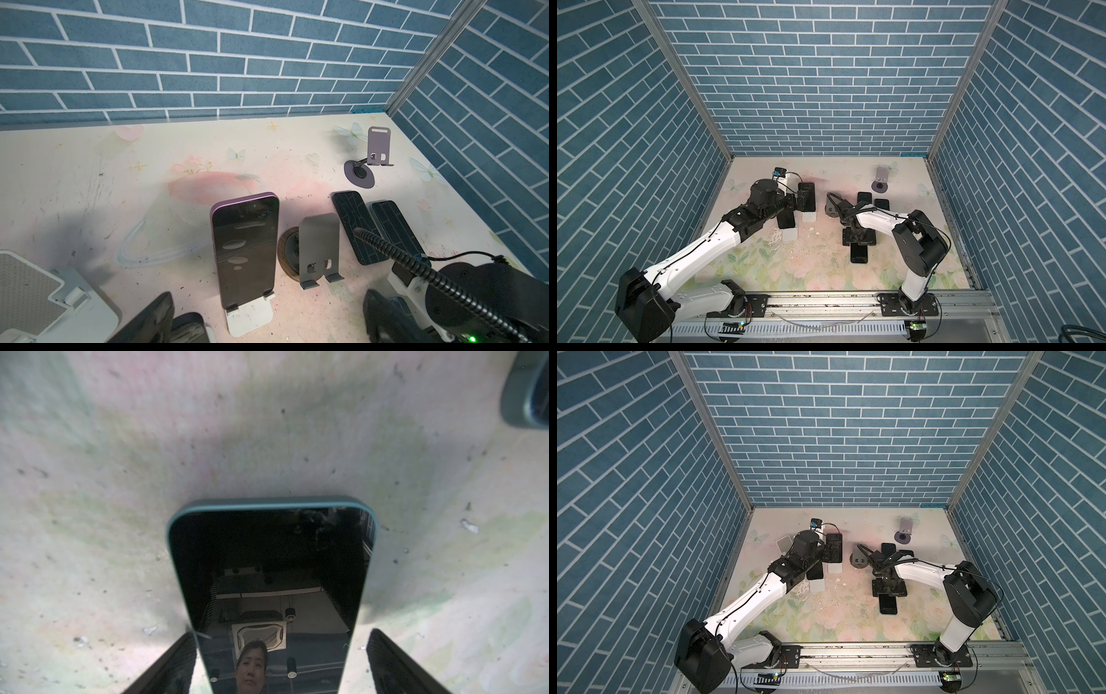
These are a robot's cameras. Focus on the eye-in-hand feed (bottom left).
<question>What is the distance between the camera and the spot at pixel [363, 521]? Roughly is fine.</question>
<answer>71 millimeters</answer>
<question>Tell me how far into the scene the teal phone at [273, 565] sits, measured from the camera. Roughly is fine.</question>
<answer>75 millimeters</answer>
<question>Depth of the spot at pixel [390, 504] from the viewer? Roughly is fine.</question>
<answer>76 millimeters</answer>
